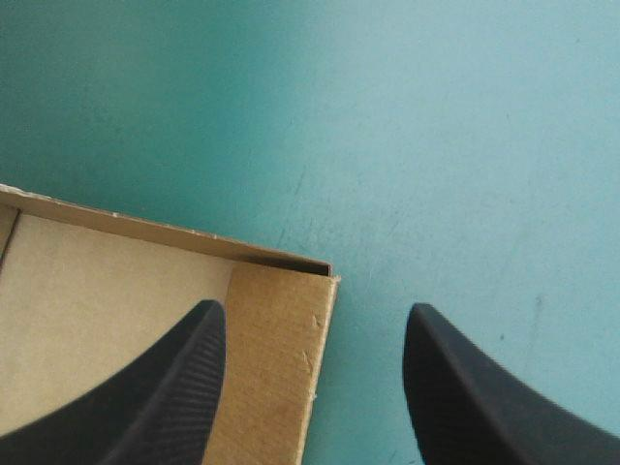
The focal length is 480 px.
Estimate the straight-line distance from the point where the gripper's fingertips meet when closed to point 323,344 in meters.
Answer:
0.131

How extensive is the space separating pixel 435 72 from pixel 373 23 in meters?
0.066

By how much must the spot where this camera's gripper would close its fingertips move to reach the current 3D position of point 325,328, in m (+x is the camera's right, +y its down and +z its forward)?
(0.007, 0.030, 0.128)

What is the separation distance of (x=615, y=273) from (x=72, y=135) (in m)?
0.433

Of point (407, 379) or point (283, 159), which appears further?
point (283, 159)

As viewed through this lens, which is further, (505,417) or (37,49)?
(37,49)

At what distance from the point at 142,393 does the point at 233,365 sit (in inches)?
9.73

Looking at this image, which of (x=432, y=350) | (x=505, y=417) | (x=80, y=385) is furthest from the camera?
(x=80, y=385)

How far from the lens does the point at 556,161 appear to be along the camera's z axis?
372 mm

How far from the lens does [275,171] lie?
1.253 feet

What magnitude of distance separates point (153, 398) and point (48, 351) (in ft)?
1.019

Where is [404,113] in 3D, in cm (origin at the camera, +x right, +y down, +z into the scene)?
(7.7, -7.8, 38.6)

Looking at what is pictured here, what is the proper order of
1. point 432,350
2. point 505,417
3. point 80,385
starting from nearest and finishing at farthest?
point 505,417 → point 432,350 → point 80,385

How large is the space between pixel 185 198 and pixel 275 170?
75 mm

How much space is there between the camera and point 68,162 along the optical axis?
392mm

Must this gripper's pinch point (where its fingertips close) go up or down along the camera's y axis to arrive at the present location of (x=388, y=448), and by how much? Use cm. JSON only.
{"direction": "down", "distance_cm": 13.4}

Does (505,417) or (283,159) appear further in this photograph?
(283,159)

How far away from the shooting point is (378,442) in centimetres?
33.7

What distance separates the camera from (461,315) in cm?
35.1

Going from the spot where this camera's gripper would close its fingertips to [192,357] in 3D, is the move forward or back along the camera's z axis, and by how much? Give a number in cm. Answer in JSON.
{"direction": "back", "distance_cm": 3.0}

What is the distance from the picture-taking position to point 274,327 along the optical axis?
0.946ft

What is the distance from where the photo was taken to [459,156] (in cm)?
37.7

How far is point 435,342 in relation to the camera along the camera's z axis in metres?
0.097

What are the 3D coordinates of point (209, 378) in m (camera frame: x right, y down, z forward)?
(-0.022, 0.037, 0.107)

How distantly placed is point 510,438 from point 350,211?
308mm

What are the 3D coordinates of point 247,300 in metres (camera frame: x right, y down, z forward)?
(-0.042, 0.062, 0.329)

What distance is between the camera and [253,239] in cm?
37.2
